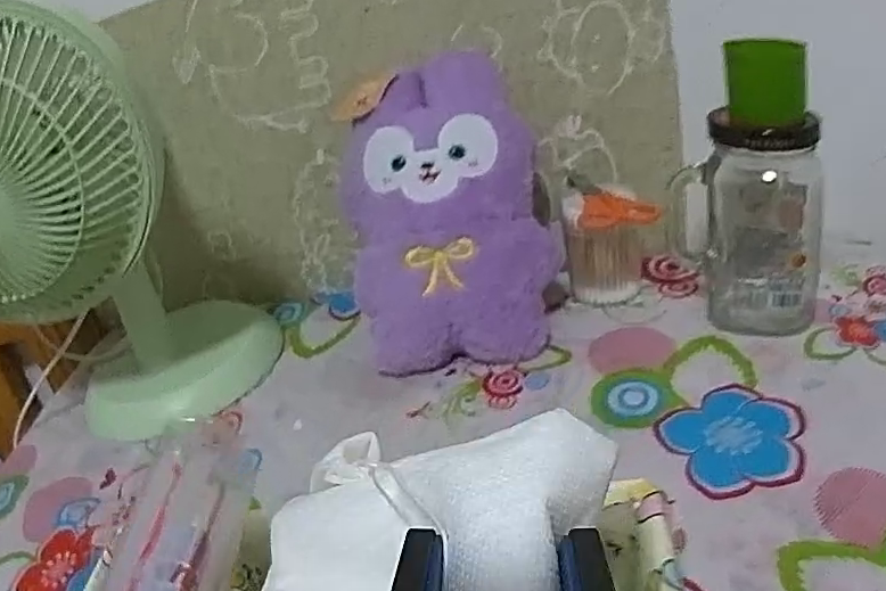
Q1. teleop here, will the purple plush bunny at pixel (457, 265) fit between the pads at 0.2 meters open? Answer yes or no.
A1. yes

Q2. What's the distance between the white cloth at pixel (501, 497) and the green desk fan at pixel (14, 152), in meters? Tell me briefly.
A2. Somewhere around 0.348 meters.

Q3. depth of the green desk fan at pixel (14, 152)
Use meters. Tell me briefly.
A3. The camera is 0.302 meters from the green desk fan at pixel (14, 152).

Q4. What's the depth of the white cloth at pixel (501, 497) in this frame, in meters? Tell me briefly.
A4. It's about 0.128 meters away.

